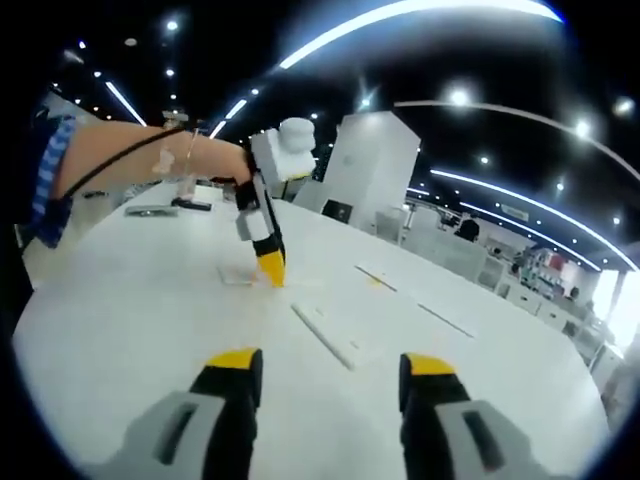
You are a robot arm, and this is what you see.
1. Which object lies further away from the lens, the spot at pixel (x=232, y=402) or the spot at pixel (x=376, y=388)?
spot at pixel (x=376, y=388)
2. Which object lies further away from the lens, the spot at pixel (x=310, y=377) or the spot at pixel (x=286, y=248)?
spot at pixel (x=286, y=248)
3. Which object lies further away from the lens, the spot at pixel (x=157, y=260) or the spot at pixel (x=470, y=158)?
spot at pixel (x=470, y=158)
